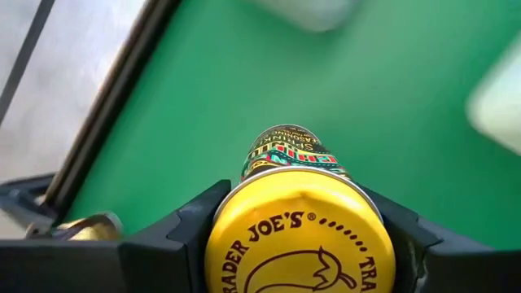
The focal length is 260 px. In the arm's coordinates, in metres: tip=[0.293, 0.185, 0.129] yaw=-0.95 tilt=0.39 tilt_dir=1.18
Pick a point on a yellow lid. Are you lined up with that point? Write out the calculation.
Yellow lid: at (300, 236)
Spot straight below the gripper: (287, 195)
Offset right in the image ≈ 0.009 m
Offset up in the image ≈ -0.001 m
Image right, in the arm's axes = (cos(yaw), sin(yaw)) = (cos(-0.95), sin(-0.95)) = (0.582, -0.813)
Image up, in the arm's axes = (-sin(yaw), cos(yaw)) = (0.813, 0.582)
Move = offset right × image right + offset up × image up = 0.009 × (0.582, -0.813) + (-0.001) × (0.813, 0.582) = (0.004, -0.008) m
Goal = tip + move = (0.293, 0.185) + (0.004, -0.008) = (0.297, 0.177) m
Distance to move = √(0.004² + (-0.008)²) = 0.009 m
Lined up (within 0.02 m)? 0.009 < 0.02, so yes
